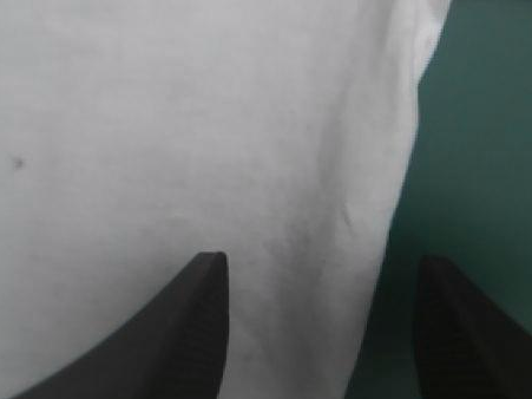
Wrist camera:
Measured from the fingertips, the cloth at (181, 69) is 2.4 inches away.
